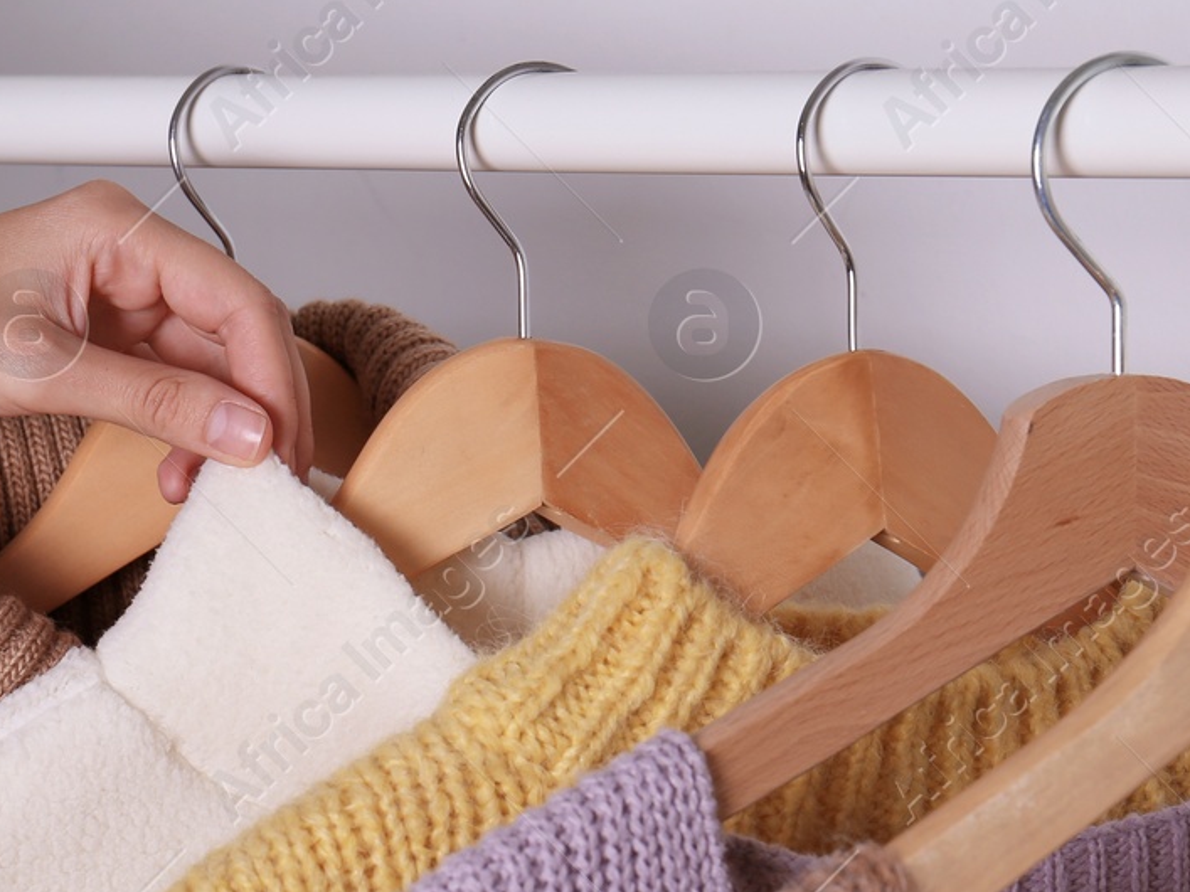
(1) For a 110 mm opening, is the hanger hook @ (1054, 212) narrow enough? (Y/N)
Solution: Y
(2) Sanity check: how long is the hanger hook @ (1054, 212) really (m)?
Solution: 0.075 m
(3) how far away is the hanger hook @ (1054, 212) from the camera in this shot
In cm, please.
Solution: 68.7 cm
